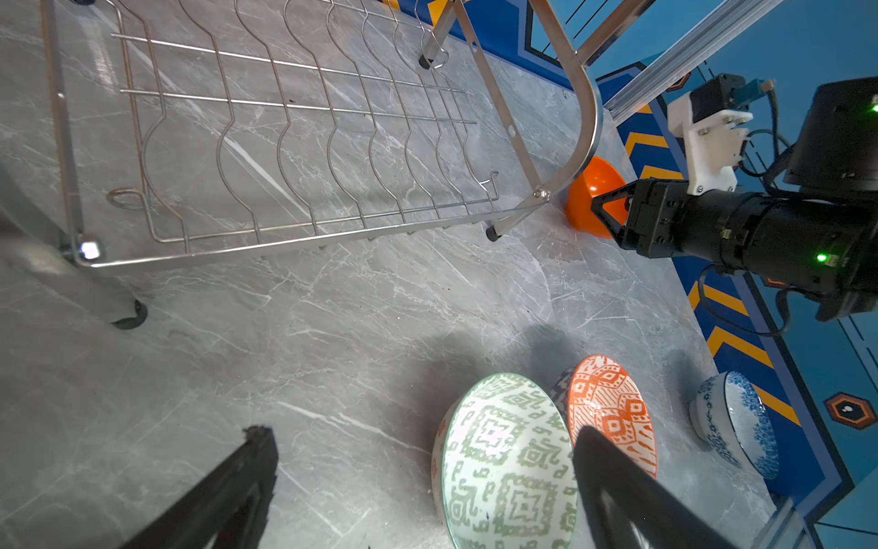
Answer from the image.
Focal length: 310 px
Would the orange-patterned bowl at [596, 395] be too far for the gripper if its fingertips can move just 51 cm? No
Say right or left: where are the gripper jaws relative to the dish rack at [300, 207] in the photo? Right
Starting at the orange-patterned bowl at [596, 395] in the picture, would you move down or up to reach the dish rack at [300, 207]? Up
